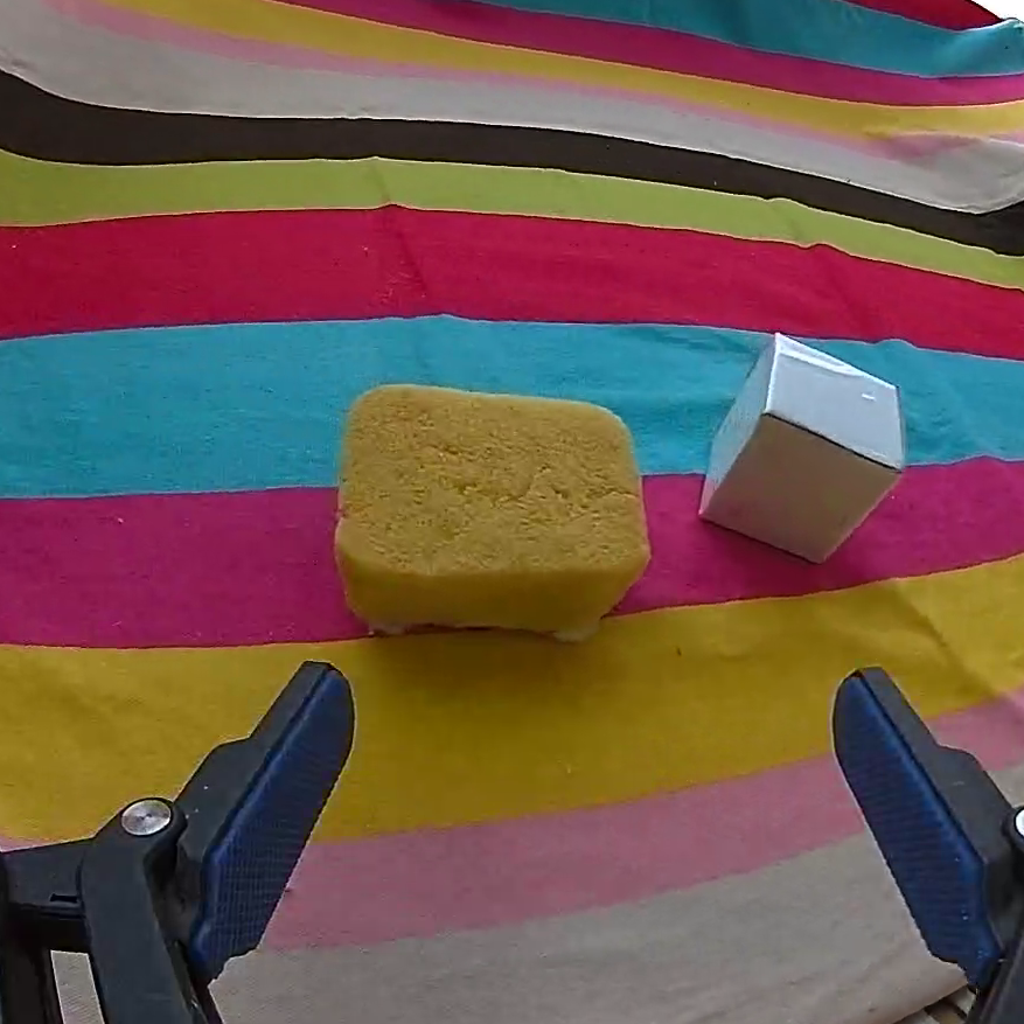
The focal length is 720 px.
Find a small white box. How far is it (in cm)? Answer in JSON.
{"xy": [807, 451], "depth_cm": 17.0}
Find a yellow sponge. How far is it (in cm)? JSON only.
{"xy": [475, 508], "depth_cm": 14.5}
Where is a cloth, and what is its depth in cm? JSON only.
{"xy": [74, 172], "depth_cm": 22.1}
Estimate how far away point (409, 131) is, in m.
0.297
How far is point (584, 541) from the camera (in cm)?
14.8
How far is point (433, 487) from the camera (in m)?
0.145
